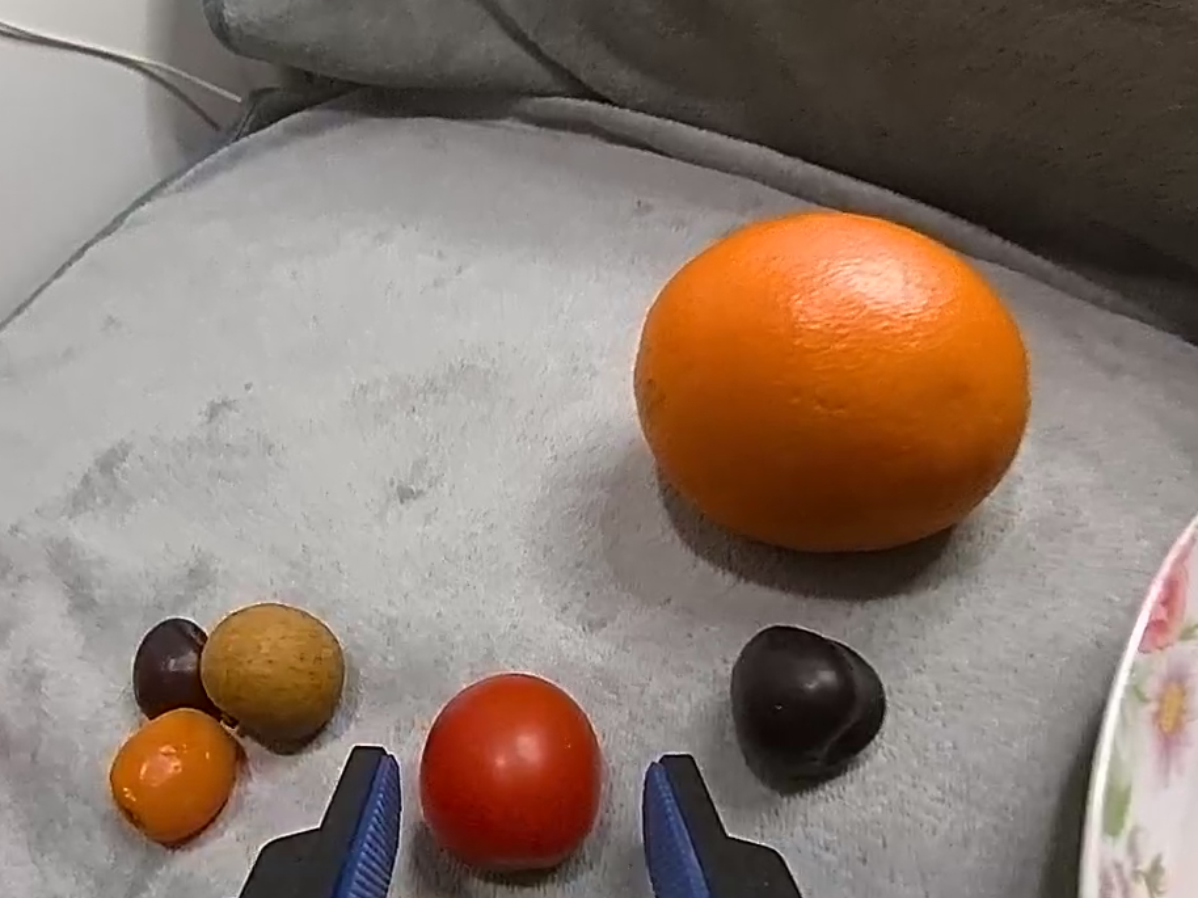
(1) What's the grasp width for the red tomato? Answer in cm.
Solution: 3 centimeters
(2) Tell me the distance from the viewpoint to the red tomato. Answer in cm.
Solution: 12 centimeters
